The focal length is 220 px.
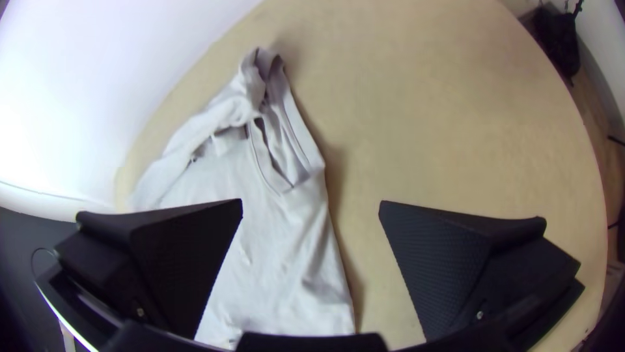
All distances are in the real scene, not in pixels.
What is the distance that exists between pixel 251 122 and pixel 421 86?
8.51 inches

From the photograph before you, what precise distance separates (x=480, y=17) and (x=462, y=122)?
0.14 m

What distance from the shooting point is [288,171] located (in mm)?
258

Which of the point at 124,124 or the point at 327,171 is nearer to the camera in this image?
the point at 327,171

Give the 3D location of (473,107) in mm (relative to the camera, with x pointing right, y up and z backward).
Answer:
(157, 40, -172)

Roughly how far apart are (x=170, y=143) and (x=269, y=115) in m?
0.25

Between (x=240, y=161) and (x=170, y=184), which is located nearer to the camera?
(x=240, y=161)

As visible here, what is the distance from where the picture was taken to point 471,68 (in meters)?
0.18

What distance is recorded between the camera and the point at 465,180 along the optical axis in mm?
168

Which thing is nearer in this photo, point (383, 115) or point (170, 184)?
point (383, 115)

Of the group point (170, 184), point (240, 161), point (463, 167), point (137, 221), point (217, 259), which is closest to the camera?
point (137, 221)

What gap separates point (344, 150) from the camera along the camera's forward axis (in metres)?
0.23

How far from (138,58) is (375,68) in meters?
0.49

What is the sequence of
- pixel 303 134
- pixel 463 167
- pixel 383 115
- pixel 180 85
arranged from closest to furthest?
pixel 463 167 < pixel 383 115 < pixel 303 134 < pixel 180 85

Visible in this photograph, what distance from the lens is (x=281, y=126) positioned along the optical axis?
0.27 m

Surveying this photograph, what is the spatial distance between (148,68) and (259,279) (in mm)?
497

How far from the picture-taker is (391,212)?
9.5 cm

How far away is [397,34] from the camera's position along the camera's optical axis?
221 mm

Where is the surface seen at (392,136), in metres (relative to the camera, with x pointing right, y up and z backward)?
(0.079, 0.012, -0.209)

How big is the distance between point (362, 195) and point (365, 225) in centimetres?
3.1

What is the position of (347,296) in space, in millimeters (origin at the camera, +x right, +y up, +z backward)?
(38, -155, -197)

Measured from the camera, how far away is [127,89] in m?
0.41

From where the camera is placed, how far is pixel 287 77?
0.932 feet
